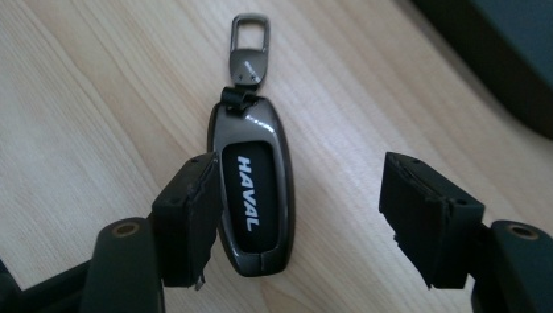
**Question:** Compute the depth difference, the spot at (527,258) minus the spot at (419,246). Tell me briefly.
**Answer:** -2.0 cm.

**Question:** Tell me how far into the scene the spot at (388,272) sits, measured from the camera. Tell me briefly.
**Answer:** 15.4 cm, roughly.

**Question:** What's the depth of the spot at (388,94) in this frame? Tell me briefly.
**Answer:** Close to 16.3 cm.

